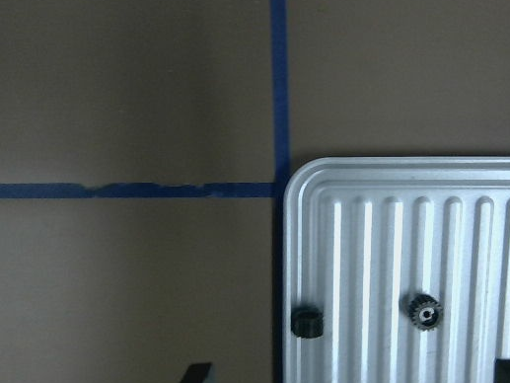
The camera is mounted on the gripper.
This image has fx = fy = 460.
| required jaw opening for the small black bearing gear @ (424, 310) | 2.2 centimeters. |
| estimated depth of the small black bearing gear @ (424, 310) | 29.9 centimeters. |
